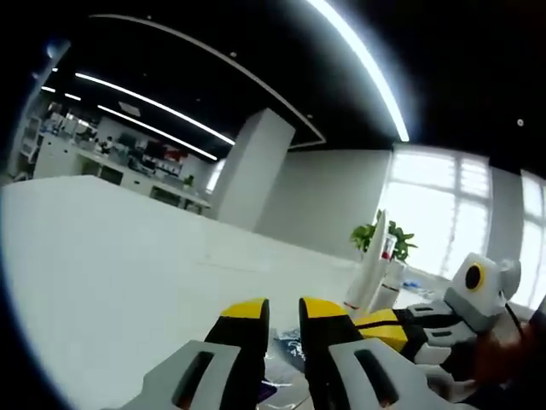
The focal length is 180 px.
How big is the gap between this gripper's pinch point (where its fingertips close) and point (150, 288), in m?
0.14

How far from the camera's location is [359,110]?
2141mm

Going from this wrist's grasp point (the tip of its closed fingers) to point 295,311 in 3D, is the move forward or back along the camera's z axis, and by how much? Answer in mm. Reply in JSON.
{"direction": "forward", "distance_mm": 112}

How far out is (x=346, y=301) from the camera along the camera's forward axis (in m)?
0.23

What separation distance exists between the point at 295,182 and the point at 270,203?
2.603 feet

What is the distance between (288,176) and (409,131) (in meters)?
2.62

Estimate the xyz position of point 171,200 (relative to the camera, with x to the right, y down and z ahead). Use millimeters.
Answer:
(-1734, -252, 2455)

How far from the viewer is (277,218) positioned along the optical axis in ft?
12.25

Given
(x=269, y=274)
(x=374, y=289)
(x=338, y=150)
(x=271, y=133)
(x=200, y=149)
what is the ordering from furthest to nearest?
(x=200, y=149) → (x=338, y=150) → (x=271, y=133) → (x=269, y=274) → (x=374, y=289)

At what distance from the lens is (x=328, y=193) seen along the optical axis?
3.02 metres

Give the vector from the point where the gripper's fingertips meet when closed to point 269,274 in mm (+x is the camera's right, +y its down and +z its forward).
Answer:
(-25, 77, 258)

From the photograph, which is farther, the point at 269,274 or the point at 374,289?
the point at 269,274

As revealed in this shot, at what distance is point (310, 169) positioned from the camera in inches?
137.49

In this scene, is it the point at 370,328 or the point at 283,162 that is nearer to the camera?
the point at 370,328

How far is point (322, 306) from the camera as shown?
0.09 m

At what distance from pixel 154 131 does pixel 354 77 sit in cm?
512.4

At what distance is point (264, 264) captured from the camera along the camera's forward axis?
1.505 feet

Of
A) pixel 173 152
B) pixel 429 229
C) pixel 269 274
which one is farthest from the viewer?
pixel 173 152

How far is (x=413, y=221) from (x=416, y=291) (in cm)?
145.0

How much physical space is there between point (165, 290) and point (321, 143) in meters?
3.69

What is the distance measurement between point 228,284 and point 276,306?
0.257ft

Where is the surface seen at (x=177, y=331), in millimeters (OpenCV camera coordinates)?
(-86, 95, 108)

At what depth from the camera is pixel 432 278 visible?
58.98 inches

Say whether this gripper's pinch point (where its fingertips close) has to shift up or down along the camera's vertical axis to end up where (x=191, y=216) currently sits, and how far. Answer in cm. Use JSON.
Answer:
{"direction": "up", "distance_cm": 5.0}

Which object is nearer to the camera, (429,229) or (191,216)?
(191,216)

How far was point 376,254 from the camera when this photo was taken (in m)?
0.23

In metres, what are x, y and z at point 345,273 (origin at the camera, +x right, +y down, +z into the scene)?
(0.286, 0.259, 0.756)
